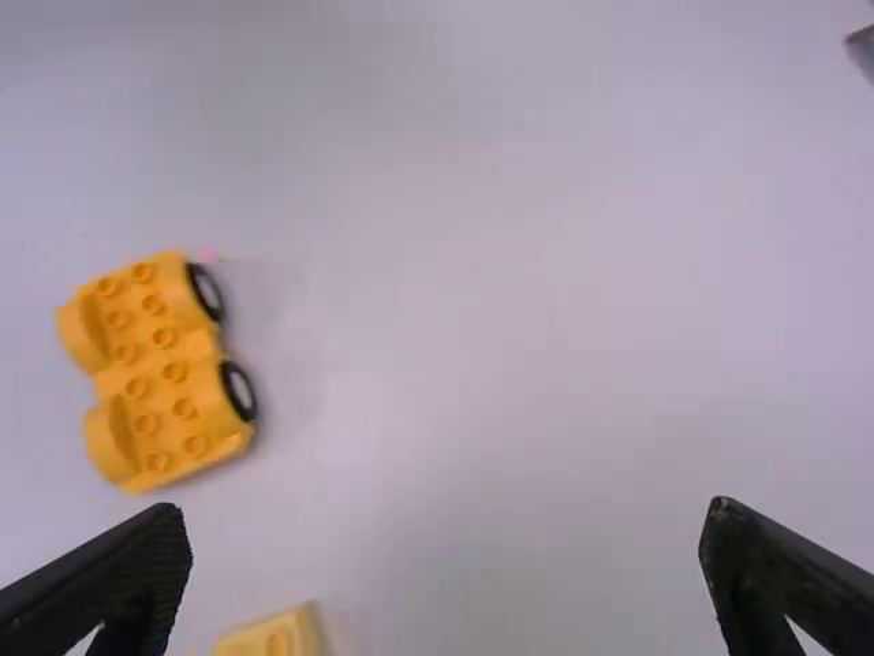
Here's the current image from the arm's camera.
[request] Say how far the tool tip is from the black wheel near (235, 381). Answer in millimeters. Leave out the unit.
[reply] 155
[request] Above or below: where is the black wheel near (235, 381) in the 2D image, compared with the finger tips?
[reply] above
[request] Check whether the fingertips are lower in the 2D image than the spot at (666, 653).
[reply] no
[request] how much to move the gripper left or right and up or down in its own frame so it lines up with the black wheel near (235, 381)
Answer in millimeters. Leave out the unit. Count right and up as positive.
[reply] (-86, -43)
